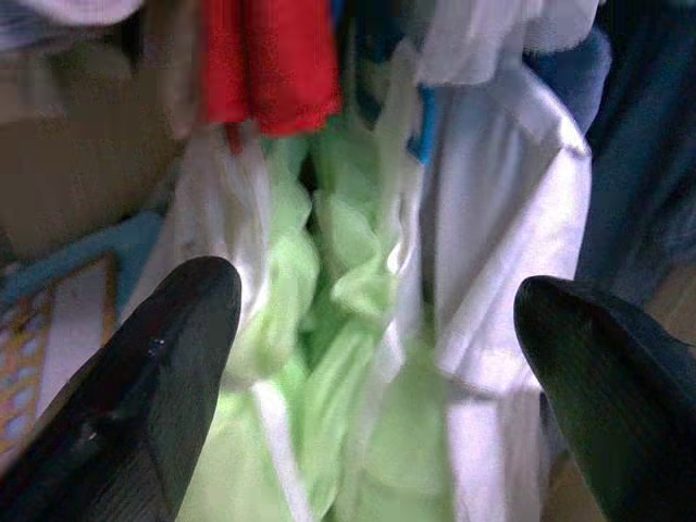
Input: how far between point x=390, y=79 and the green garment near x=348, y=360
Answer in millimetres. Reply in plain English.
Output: 225mm or so.
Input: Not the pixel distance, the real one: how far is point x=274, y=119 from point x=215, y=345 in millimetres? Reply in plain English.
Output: Straight line: 124mm.
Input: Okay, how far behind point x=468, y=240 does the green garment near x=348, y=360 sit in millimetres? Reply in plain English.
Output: My estimate is 85mm.
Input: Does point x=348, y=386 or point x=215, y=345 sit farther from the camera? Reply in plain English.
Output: Point x=348, y=386, by depth.
